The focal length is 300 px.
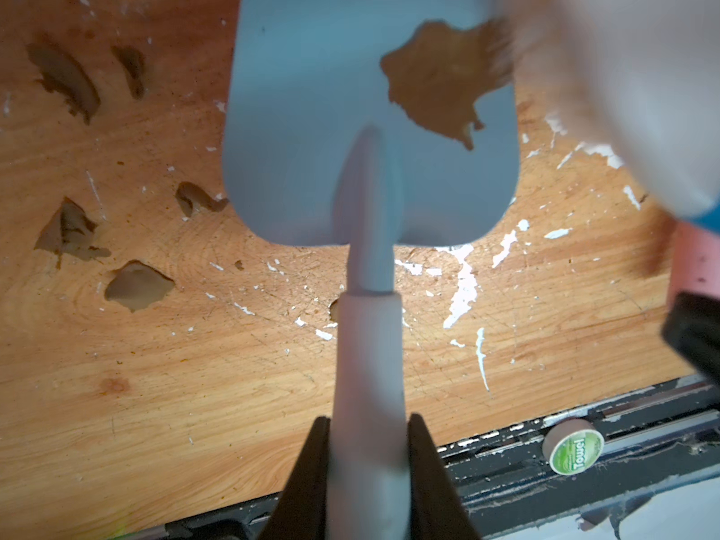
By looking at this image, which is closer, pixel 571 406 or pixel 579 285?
pixel 579 285

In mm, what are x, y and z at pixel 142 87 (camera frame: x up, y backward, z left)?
(73, -128, 93)

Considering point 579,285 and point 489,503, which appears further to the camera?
point 489,503

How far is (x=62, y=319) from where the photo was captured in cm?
16.2

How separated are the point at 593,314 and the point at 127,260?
0.279 meters

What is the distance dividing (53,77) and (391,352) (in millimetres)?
170

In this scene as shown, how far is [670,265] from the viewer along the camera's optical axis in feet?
0.636

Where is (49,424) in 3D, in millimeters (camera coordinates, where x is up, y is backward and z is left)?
(-86, -184, 184)

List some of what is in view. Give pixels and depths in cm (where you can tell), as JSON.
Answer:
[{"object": "round towel tablet", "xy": [575, 446], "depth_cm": 23.8}, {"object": "light-blue hand trowel", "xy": [315, 116]}]

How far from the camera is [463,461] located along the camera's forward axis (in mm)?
242

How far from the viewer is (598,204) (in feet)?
0.566

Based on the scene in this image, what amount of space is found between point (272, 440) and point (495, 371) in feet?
0.518

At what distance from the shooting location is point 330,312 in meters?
0.177

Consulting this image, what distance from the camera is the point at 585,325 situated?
0.204m

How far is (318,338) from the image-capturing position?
0.184 m

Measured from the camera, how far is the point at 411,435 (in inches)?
3.35

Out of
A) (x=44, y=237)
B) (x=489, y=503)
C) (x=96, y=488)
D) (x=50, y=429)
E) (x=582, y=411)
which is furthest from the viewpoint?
(x=489, y=503)

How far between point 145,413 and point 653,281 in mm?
333
